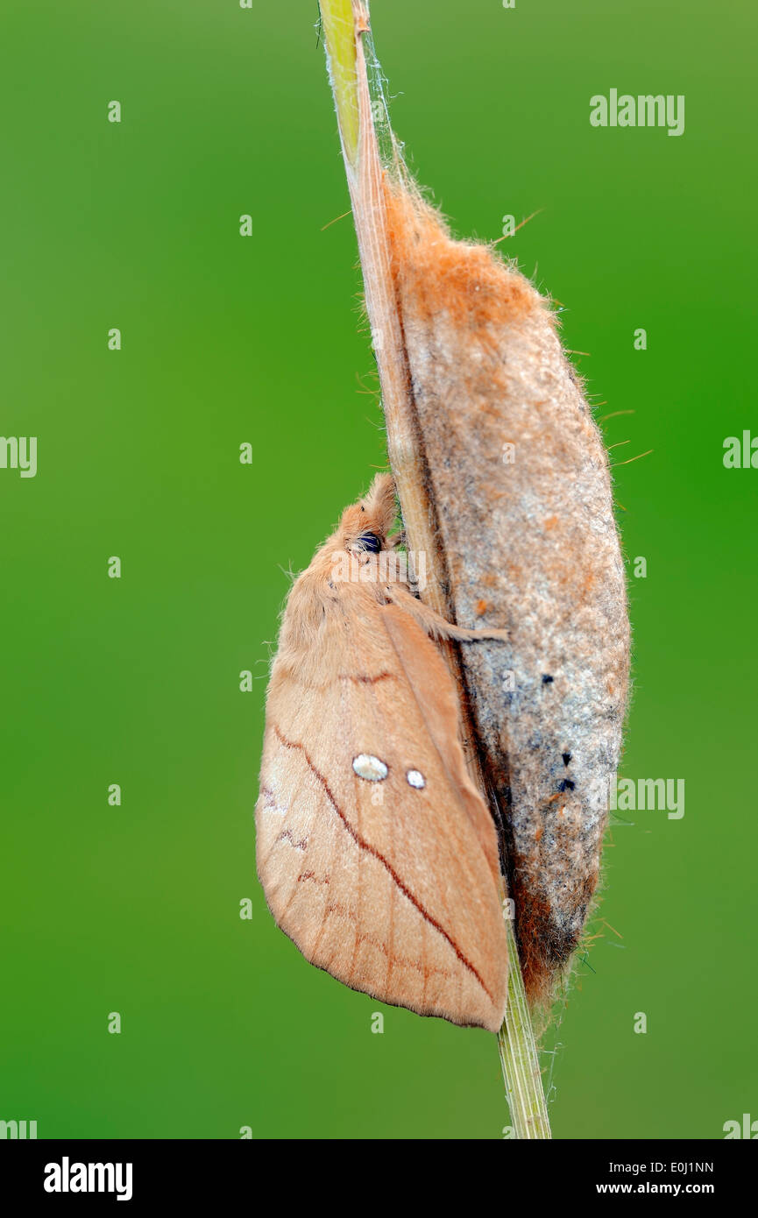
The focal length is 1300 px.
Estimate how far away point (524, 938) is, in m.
0.09
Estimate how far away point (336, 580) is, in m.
0.09
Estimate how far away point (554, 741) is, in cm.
8.1
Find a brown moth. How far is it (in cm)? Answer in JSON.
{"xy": [378, 787], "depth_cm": 8.2}
